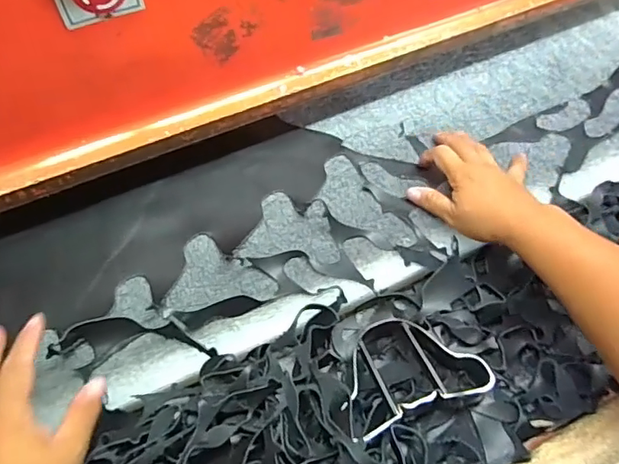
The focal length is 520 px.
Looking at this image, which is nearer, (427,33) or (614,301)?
(614,301)

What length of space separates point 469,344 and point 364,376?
0.365ft

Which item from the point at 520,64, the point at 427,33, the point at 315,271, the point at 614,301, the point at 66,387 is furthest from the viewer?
the point at 520,64

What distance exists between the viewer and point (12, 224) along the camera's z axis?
1.734 feet

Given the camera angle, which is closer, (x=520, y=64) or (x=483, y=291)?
(x=483, y=291)

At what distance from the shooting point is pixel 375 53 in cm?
56.9

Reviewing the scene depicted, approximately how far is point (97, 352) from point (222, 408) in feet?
0.425

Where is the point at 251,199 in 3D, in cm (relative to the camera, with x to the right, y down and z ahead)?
(-6.3, -3.5, 55.6)

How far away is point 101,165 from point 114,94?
6.9cm

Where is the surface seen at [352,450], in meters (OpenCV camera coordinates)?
(0.035, 0.177, 0.418)

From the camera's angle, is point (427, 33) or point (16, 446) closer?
point (16, 446)

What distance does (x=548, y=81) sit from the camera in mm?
658

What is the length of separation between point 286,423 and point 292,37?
0.363 meters

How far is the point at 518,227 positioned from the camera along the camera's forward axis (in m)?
0.474

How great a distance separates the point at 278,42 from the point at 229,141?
13.3 cm

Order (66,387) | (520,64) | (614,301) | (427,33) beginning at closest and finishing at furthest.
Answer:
(614,301) → (66,387) → (427,33) → (520,64)

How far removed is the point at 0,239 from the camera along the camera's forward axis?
0.520 metres

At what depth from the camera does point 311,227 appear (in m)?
0.546

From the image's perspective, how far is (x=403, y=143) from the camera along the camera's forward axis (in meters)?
0.603

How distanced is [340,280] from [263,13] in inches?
10.34

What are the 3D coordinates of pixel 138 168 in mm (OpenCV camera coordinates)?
(-184, -69, 557)

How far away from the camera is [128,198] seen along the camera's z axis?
1.854 feet

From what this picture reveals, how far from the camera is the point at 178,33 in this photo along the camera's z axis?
0.459 metres
